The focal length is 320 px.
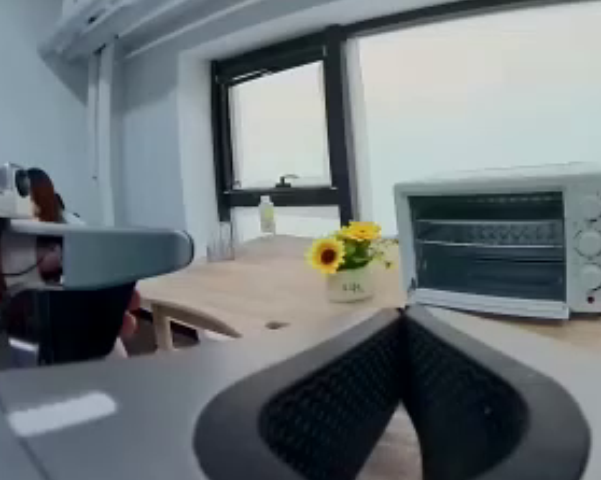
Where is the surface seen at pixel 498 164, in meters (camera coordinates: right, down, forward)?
(0.864, -0.302, 1.220)

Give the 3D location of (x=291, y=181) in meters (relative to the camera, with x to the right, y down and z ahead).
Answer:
(-0.057, -0.334, 1.918)

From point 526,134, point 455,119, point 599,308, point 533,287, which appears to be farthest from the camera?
point 455,119

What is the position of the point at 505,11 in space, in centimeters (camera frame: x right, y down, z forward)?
(87.7, -100.0, 99.6)

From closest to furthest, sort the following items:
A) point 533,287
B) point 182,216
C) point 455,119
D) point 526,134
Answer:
point 533,287
point 526,134
point 455,119
point 182,216

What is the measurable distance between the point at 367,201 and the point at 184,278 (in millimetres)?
951

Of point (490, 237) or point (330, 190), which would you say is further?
point (330, 190)

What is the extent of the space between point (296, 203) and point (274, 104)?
0.60m

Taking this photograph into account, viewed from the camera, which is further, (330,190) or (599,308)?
(330,190)

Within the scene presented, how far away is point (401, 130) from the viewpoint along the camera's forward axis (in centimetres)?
145.0

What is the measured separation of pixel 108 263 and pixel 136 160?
232.0cm

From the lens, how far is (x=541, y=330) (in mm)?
470

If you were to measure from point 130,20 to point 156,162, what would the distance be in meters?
0.87

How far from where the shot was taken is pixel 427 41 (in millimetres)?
1253

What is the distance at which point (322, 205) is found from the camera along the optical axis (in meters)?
1.78

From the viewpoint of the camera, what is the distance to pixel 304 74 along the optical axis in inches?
66.02

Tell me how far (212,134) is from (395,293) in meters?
1.73

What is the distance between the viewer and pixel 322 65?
62.51 inches

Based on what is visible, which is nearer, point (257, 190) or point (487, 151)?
point (487, 151)

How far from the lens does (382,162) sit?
1.55m

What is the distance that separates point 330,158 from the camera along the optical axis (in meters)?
1.63

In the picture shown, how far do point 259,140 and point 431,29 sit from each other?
1.22 meters

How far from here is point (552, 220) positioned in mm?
457
